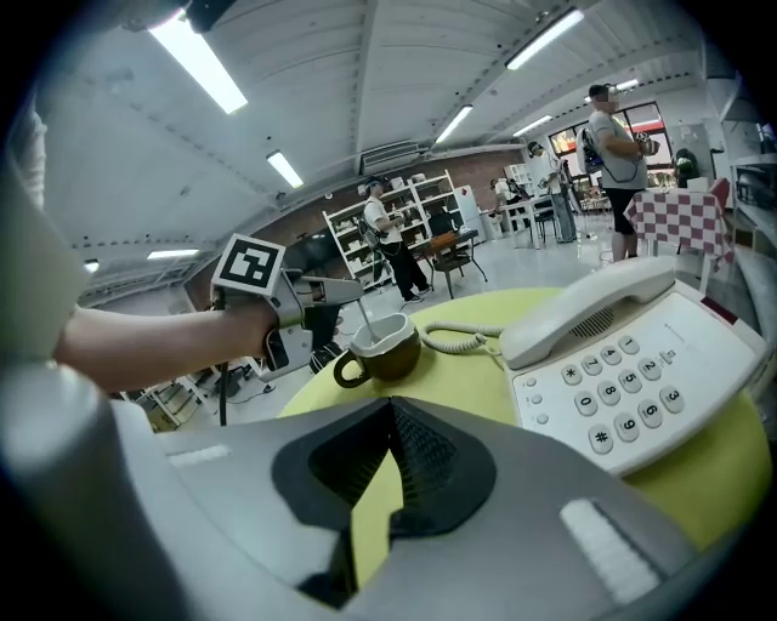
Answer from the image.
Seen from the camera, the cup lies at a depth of two hundred twenty-four millimetres.
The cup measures one hundred twenty millimetres across.
